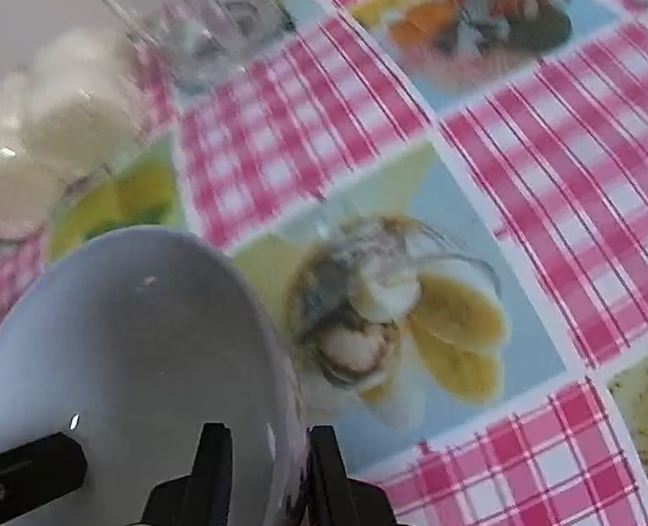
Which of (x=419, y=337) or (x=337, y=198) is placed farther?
(x=337, y=198)

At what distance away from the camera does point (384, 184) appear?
0.725ft

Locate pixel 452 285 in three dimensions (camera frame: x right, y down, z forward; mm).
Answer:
(48, 8, 189)

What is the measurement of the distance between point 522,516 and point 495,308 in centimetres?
7.3

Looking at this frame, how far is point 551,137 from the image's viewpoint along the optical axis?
19.7 cm

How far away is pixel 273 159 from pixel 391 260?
0.289 ft

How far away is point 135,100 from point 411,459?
266mm

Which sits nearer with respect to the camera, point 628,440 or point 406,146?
point 628,440

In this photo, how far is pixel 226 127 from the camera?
285 millimetres

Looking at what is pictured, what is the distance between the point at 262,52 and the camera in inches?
12.02

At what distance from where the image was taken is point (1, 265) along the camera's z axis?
0.343 metres

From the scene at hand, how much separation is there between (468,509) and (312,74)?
0.226 meters

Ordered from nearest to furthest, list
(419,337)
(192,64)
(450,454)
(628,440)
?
1. (628,440)
2. (450,454)
3. (419,337)
4. (192,64)

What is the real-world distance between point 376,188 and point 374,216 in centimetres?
1.3

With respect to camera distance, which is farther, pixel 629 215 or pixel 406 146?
pixel 406 146

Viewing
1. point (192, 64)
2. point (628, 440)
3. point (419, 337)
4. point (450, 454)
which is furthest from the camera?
point (192, 64)

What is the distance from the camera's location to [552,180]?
0.189m

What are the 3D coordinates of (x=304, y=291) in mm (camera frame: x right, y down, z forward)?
(-8, 12, 216)

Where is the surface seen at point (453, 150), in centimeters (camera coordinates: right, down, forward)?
(5.6, -4.9, 21.4)

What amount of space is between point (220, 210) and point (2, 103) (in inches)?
8.44

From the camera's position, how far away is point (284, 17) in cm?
31.7

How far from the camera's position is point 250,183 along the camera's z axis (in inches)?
10.01

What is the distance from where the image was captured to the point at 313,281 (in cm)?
21.6
